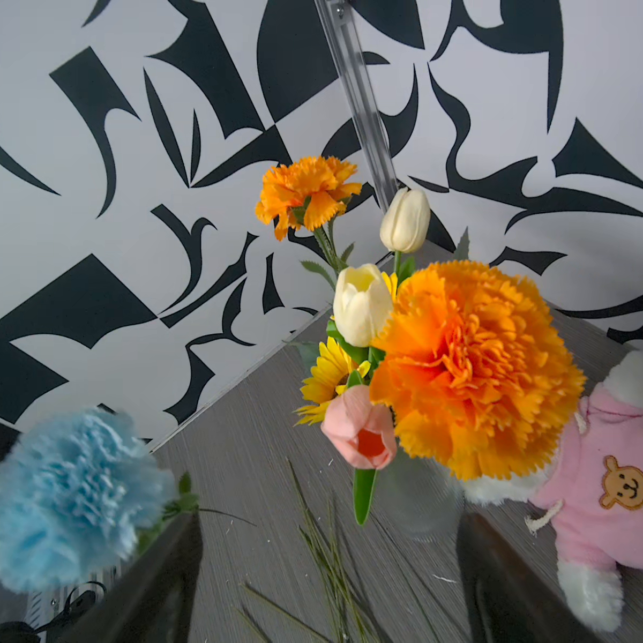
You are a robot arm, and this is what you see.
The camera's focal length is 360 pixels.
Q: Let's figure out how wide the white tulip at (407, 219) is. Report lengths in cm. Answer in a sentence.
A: The width across the white tulip at (407, 219) works out to 3.3 centimeters.
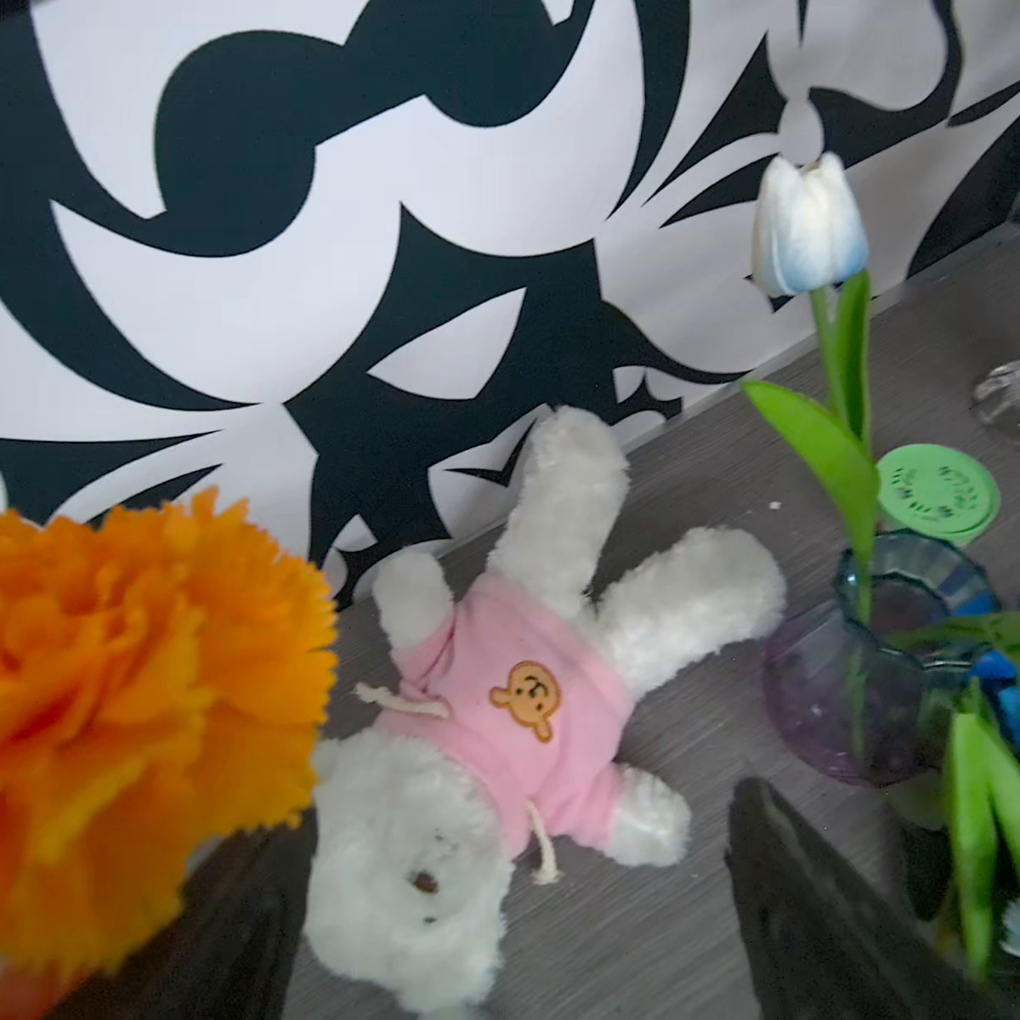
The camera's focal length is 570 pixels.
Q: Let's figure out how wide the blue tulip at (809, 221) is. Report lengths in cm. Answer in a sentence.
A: The width across the blue tulip at (809, 221) works out to 3.8 centimeters.
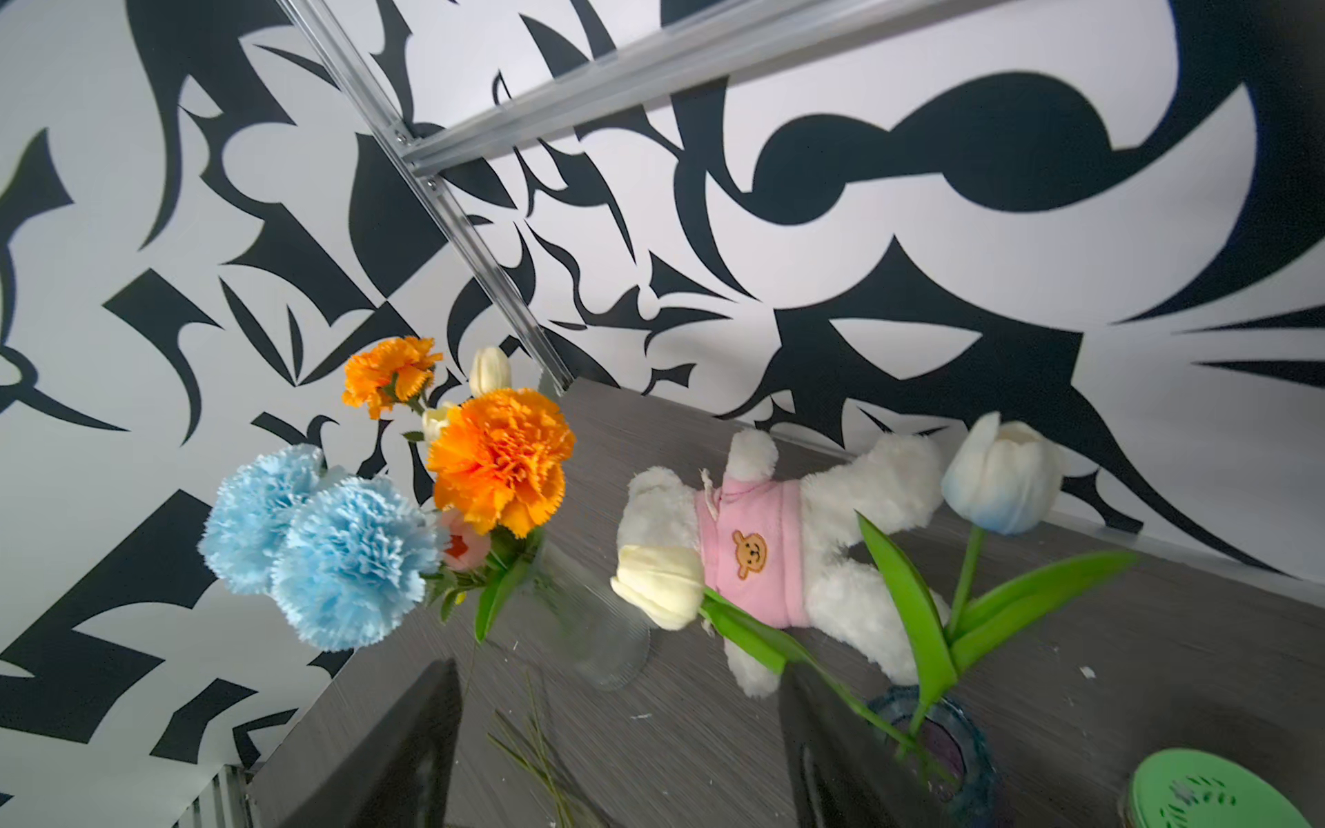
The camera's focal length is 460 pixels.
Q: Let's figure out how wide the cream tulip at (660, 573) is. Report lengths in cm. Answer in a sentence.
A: The width across the cream tulip at (660, 573) works out to 4.3 centimeters.
